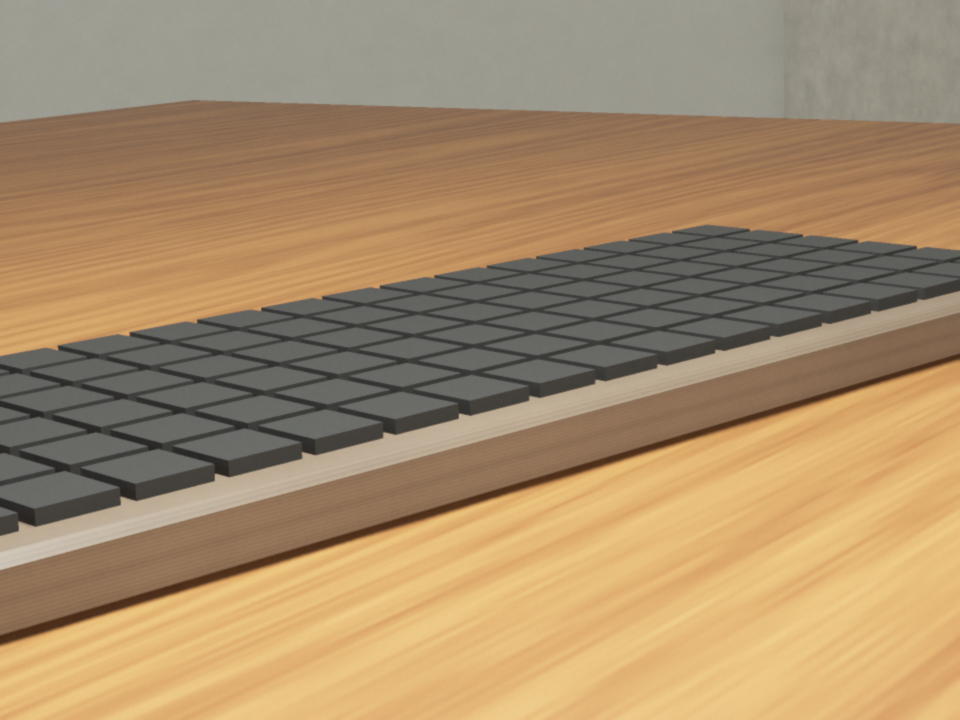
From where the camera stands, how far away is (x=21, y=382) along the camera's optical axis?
0.408 m

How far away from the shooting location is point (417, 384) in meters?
0.396

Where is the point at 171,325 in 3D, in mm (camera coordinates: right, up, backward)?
(-71, 8, -464)

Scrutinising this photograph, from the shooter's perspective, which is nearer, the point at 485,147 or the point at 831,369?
the point at 831,369

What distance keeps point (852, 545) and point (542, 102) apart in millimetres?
4000

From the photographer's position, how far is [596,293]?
1.606 ft

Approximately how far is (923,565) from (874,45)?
4008mm

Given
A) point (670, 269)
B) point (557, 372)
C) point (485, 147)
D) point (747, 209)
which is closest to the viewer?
point (557, 372)

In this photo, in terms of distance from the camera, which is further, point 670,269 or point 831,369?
point 670,269

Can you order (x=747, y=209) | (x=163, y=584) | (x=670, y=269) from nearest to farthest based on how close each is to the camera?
(x=163, y=584) → (x=670, y=269) → (x=747, y=209)

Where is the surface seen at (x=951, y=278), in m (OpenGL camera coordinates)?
(0.116, 0.020, -0.495)

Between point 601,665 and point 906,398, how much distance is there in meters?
0.178

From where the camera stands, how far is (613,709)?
272 mm

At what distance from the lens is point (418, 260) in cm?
65.7

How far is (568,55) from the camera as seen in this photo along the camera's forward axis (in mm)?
4304

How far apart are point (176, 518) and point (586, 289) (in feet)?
0.629

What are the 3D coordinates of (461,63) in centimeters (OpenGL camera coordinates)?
(-3.9, 61.8, -420.6)

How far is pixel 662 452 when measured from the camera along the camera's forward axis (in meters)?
0.405

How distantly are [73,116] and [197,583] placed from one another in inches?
38.31

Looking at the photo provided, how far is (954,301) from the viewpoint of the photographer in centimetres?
48.2

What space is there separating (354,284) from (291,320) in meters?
0.149

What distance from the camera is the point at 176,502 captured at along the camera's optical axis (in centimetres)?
32.8
